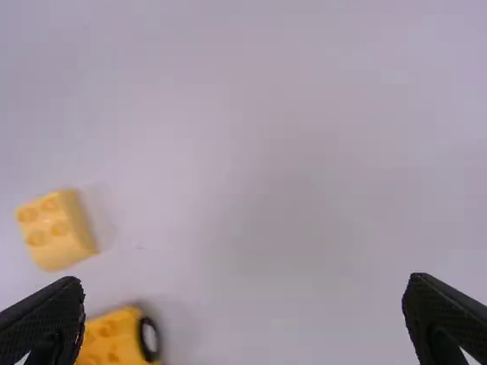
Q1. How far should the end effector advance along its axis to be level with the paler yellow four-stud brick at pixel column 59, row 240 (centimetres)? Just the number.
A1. 10.4

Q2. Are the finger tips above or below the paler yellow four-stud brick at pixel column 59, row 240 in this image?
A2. below

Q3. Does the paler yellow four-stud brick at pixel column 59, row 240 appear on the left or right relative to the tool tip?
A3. left

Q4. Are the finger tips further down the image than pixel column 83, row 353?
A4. no

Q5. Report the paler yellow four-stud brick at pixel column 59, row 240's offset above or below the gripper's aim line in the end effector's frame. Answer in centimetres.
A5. down 6.2

